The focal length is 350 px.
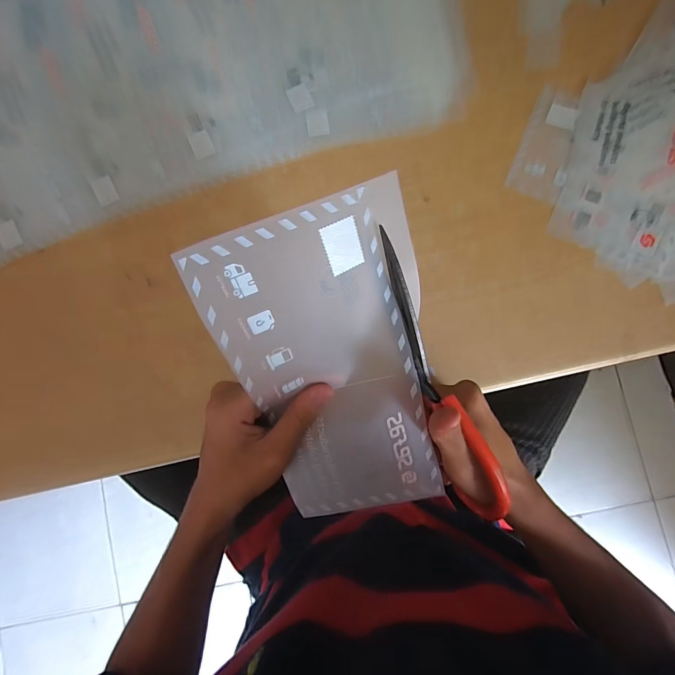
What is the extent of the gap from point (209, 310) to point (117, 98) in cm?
33.3

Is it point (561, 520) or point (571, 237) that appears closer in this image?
point (561, 520)

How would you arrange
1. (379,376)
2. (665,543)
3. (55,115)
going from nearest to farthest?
(379,376) < (55,115) < (665,543)

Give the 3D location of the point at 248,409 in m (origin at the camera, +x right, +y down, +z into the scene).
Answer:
(-0.055, 0.045, 0.219)

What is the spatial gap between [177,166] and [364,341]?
0.284 m

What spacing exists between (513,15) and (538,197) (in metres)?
0.188

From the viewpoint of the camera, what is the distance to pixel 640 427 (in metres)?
1.031

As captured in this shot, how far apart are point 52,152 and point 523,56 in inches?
19.16

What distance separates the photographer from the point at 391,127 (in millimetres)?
347

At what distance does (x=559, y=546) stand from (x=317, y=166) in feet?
1.253

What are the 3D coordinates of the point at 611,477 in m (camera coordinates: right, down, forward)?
(0.810, 0.414, 1.035)

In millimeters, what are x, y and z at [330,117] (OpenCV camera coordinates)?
(-7, -219, 349)

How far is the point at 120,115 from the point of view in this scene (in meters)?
0.362

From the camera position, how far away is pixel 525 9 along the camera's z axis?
34.9 cm

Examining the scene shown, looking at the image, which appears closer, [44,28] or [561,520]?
[561,520]

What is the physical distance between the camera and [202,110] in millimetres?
357

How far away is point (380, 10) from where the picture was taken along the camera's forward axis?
35.1cm

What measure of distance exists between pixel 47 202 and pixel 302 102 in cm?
27.9

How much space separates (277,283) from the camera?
0.192 m

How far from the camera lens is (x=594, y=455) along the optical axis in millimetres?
1050

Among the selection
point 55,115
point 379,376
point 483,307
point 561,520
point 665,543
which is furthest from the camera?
point 665,543

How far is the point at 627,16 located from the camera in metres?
0.339
